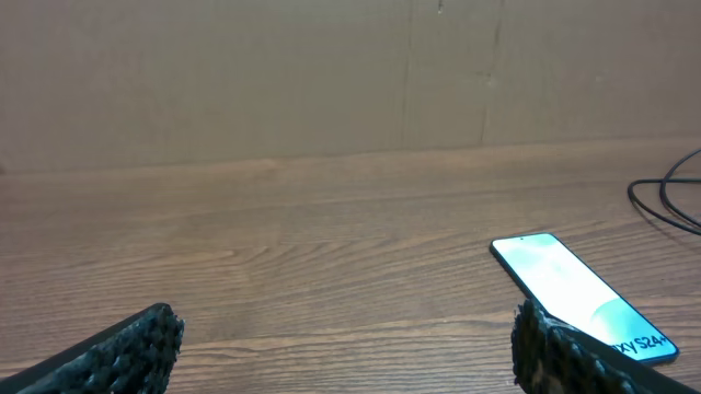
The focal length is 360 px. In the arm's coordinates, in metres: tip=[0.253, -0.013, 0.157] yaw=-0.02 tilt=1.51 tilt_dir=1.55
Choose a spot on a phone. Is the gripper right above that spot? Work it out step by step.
Phone: pixel (579, 296)
Where the gripper would land: below the image
Error right in the image ≈ 0.204 m
Error up in the image ≈ 0.165 m
Image right, in the arm's axes = (cos(yaw), sin(yaw)) = (cos(-0.02), sin(-0.02)) = (1.000, -0.020)
Image up, in the arm's axes = (-sin(yaw), cos(yaw)) = (0.020, 1.000)
Move = error right × image right + error up × image up = 0.204 × (1.000, -0.020) + 0.165 × (0.020, 1.000) = (0.207, 0.161) m
Target = tip + move = (0.253, -0.013) + (0.207, 0.161) = (0.460, 0.148) m
Distance to move = √(0.207² + 0.161²) = 0.262 m
Lined up (within 0.02 m)? 0.262 ≥ 0.02, so no
